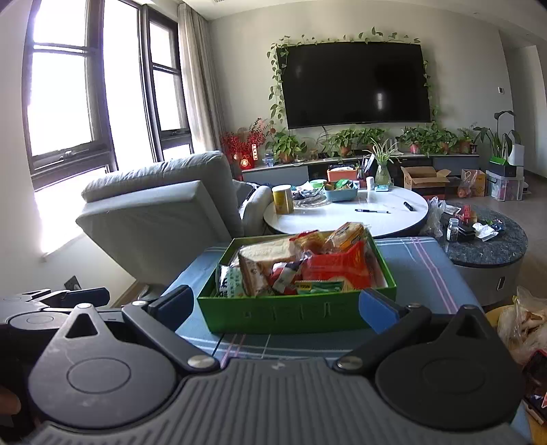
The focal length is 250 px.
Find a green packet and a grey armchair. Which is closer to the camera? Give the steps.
Green packet: pixel (303, 286), depth ≈ 34.1 cm
Grey armchair: pixel (154, 217), depth ≈ 66.4 cm
Comparison: 34.1 < 66.4
Closer: green packet
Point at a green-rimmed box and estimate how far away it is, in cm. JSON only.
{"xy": [314, 313], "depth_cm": 31.0}
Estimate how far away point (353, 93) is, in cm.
223.2
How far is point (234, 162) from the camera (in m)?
2.52
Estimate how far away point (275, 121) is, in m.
2.46
